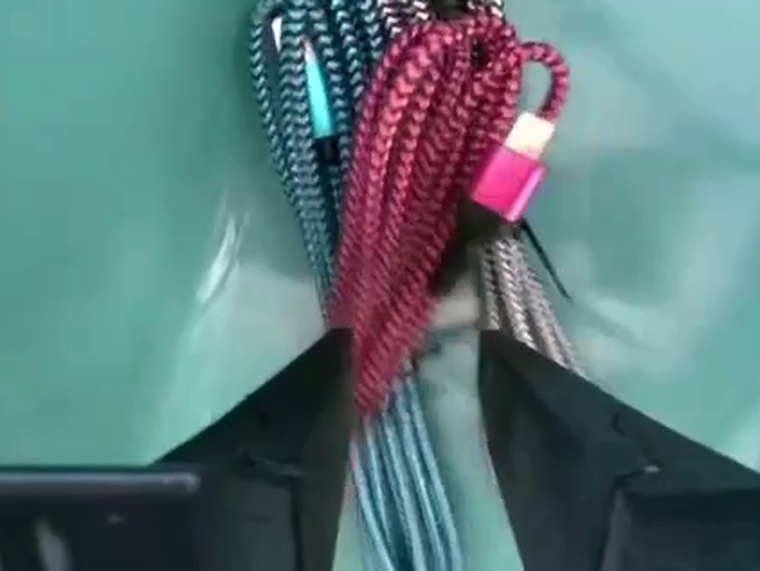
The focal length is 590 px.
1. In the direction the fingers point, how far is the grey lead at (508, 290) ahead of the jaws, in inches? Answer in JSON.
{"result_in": 0.3}
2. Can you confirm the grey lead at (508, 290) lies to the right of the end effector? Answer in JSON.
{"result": true}
